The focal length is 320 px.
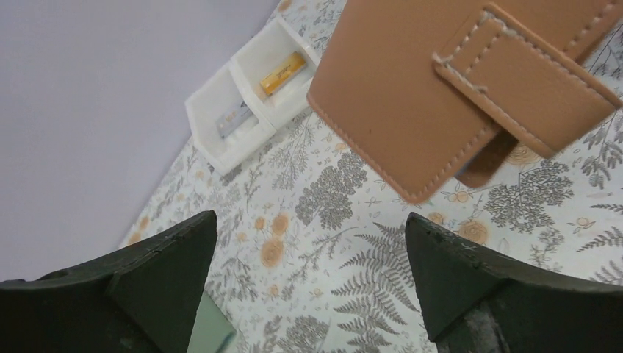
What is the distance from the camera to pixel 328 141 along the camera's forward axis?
47.5 cm

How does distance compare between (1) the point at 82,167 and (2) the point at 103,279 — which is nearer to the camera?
(2) the point at 103,279

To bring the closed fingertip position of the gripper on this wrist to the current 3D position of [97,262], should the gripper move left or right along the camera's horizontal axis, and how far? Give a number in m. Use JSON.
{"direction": "left", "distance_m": 0.057}

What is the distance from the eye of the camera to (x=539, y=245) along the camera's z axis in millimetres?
287

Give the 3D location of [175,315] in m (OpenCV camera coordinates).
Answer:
(-0.047, 0.046, 0.106)

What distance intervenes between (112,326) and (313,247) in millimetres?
344

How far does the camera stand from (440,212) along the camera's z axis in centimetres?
34.6

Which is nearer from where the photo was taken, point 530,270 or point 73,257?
point 530,270

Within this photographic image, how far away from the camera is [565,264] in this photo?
0.892ft

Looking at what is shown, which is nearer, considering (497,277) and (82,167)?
(497,277)

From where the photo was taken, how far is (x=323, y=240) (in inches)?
16.01

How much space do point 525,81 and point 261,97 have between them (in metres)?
0.532

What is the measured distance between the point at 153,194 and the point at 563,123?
2.345ft

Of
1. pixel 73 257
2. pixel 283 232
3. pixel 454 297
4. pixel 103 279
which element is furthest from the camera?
pixel 73 257

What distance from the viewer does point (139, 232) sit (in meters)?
0.638

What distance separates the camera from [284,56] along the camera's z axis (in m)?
0.606

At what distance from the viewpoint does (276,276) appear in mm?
420

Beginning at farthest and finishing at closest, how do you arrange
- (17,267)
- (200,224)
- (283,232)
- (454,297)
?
(17,267), (283,232), (200,224), (454,297)

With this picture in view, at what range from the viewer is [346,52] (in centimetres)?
11.7

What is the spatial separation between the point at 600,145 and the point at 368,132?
1.018 feet

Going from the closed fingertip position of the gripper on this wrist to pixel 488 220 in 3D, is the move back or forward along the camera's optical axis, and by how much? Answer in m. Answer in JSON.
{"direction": "forward", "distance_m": 0.169}

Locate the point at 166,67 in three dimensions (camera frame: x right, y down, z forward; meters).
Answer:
(-0.290, -0.223, 0.621)

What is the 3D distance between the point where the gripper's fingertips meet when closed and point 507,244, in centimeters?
24.6

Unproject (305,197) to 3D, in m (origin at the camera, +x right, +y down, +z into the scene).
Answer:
(-0.010, 0.025, 0.452)

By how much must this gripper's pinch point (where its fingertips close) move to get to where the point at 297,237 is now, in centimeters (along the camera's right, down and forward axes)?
(-1.9, 5.9, 28.1)
